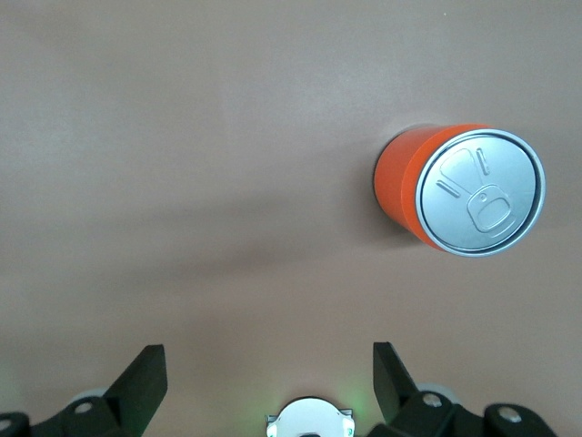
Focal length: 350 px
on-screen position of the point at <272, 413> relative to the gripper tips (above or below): Below.
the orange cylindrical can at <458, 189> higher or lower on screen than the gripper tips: Higher.
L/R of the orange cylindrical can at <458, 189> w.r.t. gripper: Right.
